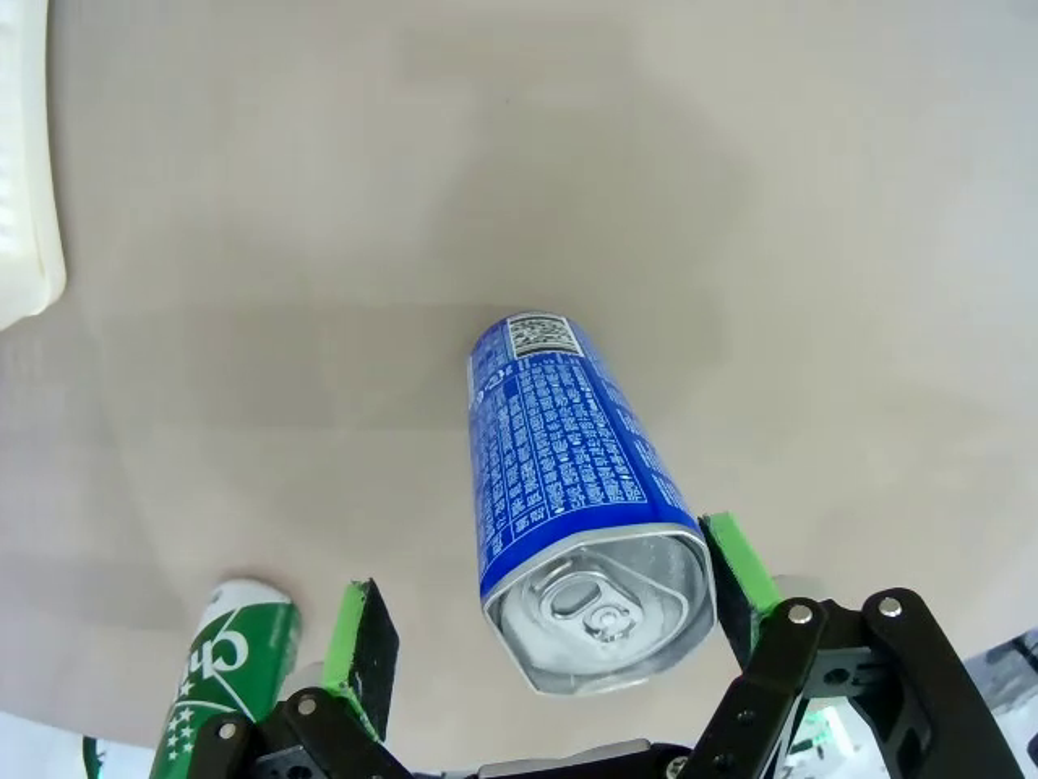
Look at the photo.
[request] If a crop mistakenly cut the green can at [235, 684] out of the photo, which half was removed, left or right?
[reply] left
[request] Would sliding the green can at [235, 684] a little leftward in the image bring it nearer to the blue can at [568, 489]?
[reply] no
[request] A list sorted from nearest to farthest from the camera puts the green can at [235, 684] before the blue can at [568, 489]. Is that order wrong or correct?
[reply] wrong
